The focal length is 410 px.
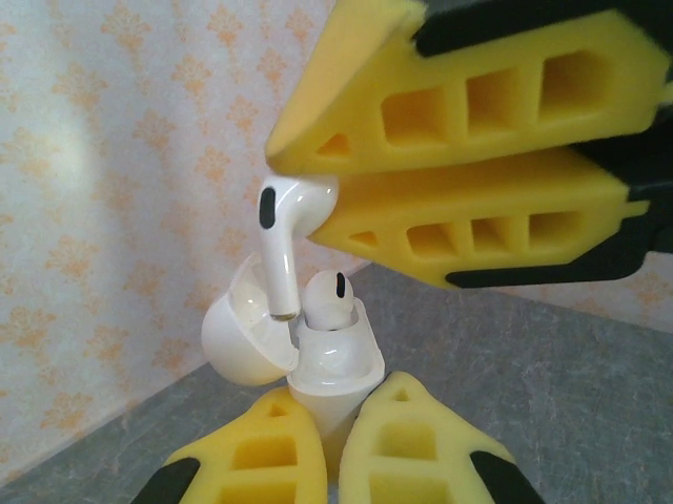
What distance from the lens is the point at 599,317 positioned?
61.0 centimetres

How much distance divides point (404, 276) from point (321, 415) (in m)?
0.749

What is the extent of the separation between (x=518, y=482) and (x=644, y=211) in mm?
54

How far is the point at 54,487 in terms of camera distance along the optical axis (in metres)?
0.457

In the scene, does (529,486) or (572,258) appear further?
(572,258)

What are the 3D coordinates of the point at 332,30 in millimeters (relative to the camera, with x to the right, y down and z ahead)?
(0, -41, 77)

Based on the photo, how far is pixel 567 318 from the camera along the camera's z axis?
0.621m

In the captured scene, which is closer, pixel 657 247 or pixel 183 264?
pixel 657 247

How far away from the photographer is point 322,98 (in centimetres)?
7.1

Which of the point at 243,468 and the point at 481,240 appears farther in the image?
the point at 481,240

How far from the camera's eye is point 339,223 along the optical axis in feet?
0.283

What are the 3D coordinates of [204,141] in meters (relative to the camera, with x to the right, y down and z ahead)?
(-0.183, -0.162, 0.596)

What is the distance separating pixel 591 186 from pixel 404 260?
0.038 meters

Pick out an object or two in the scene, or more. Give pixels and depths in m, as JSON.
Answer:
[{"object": "white charging case", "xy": [334, 369], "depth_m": 0.085}]

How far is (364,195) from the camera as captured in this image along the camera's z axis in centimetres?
9.0

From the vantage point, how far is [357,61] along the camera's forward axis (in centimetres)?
6.5

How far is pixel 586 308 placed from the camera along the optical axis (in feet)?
2.202
